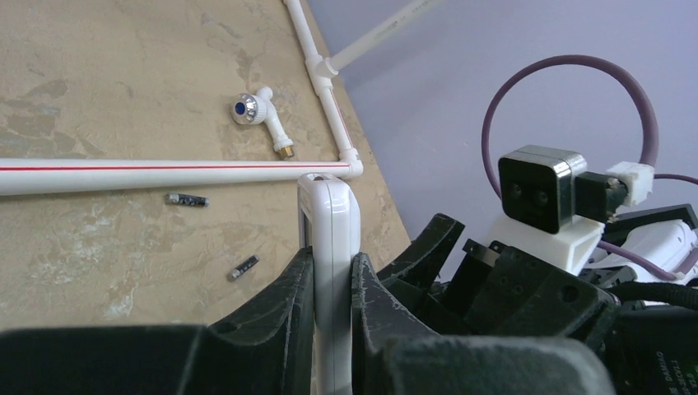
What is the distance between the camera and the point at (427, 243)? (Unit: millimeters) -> 222 millimeters.
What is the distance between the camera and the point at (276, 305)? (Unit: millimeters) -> 88 millimeters.
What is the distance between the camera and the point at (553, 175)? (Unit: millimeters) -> 180 millimeters.
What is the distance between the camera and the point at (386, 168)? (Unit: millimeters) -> 806 millimeters.
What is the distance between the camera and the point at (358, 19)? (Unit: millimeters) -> 768 millimeters.
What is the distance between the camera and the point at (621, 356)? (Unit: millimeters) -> 193 millimeters.
